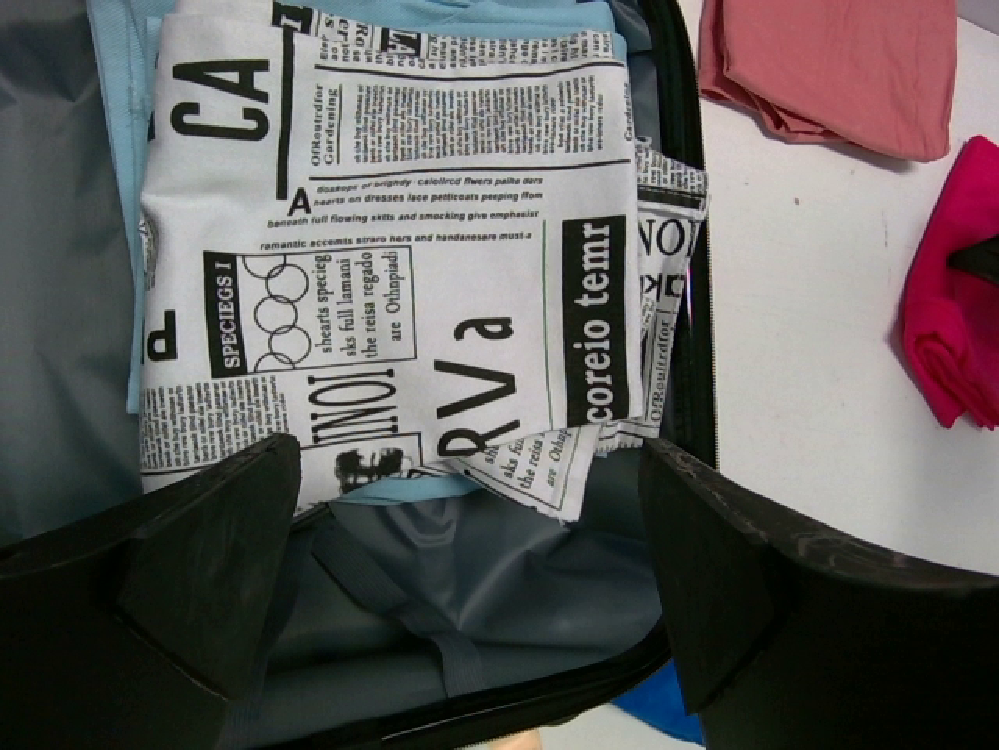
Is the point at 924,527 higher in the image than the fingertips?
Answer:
no
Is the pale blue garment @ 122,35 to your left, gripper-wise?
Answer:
yes
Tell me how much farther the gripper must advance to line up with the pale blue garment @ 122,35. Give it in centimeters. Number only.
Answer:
21.9
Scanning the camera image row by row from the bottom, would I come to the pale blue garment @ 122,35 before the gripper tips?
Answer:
no
